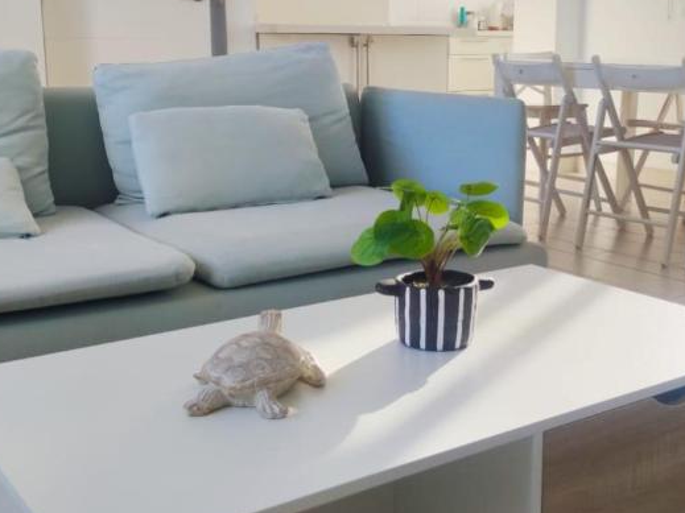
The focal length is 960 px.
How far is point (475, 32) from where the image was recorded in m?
7.43

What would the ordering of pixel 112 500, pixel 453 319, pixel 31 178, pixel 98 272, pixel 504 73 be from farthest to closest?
pixel 504 73
pixel 31 178
pixel 98 272
pixel 453 319
pixel 112 500

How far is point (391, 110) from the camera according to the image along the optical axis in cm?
282

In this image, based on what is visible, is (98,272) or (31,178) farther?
(31,178)

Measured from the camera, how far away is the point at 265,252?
6.78 feet

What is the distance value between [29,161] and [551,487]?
1.69m

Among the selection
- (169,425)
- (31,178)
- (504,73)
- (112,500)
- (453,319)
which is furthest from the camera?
(504,73)

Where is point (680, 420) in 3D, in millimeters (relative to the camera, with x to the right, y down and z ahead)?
(448, 218, 1246)

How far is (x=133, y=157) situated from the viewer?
2523 millimetres

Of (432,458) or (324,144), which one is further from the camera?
(324,144)

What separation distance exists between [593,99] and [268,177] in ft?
13.3

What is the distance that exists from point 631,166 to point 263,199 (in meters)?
2.14

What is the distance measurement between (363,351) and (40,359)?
46 centimetres

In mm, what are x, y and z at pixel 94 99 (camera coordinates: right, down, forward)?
(-663, -424, 2639)

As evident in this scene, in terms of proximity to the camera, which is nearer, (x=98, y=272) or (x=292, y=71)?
(x=98, y=272)

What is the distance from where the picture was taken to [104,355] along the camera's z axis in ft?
4.59

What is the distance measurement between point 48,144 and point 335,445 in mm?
1725

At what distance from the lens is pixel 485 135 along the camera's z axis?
8.20 feet

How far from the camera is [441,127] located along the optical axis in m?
2.63

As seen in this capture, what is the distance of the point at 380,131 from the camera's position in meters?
2.87

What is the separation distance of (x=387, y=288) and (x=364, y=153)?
1.58 meters

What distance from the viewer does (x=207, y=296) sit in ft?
6.64

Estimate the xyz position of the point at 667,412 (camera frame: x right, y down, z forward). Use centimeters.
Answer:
(43, 20, 124)
